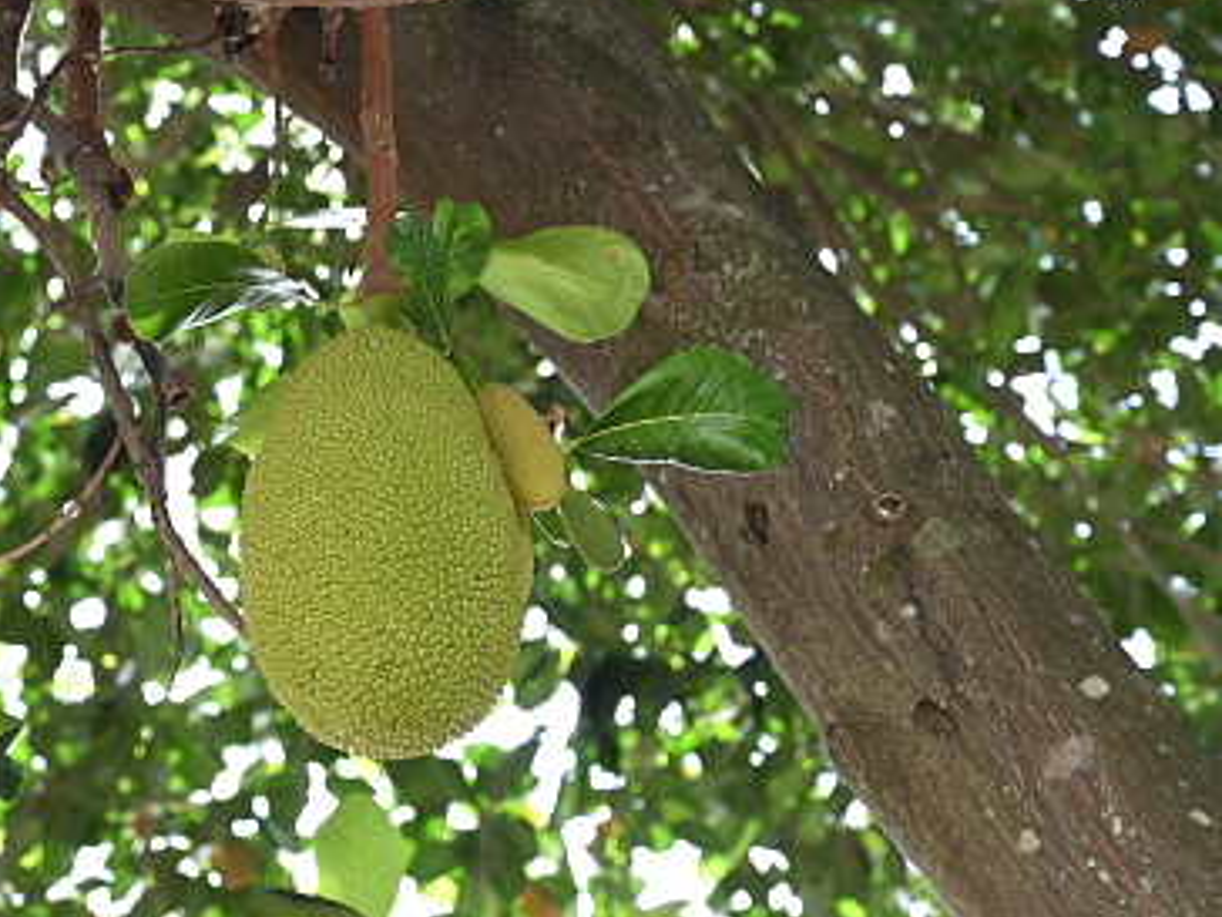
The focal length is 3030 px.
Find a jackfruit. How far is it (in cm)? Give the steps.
Location: (381, 549)
Endpoints: (367, 327), (394, 757)
Size in pixels = sqrt((394 - 367)^2 + (757 - 327)^2) = 431 px
Actual size: about 27.9 cm
Depth = focal length * actual size / size in pixels = 3030 * 27.9 / 431 = 196.1 cm
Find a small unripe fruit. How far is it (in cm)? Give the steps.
Location: (522, 448)
Endpoints: (495, 384), (552, 505)
Size in pixels = sqrt((552 - 495)^2 + (505 - 384)^2) = 134 px
Actual size: about 9.0 cm
Depth = focal length * actual size / size in pixels = 3030 * 9.0 / 134 = 203.5 cm
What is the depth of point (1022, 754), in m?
2.149
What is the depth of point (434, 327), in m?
2.086
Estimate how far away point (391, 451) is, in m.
1.974
